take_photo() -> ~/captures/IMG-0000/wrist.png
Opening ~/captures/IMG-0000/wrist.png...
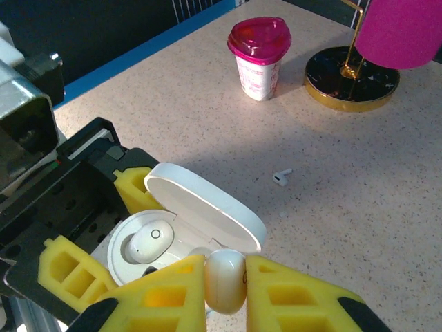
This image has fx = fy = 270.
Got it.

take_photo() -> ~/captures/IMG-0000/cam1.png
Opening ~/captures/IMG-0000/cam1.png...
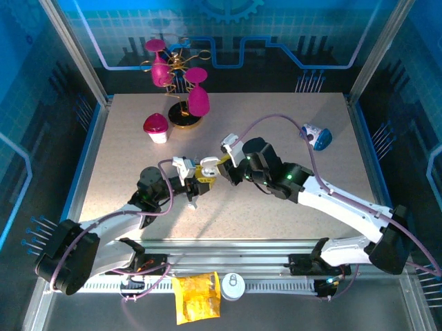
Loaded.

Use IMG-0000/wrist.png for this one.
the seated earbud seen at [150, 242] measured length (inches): 0.9
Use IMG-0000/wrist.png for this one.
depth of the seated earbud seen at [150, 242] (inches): 4.7
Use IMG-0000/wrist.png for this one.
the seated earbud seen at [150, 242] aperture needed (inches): 0.6
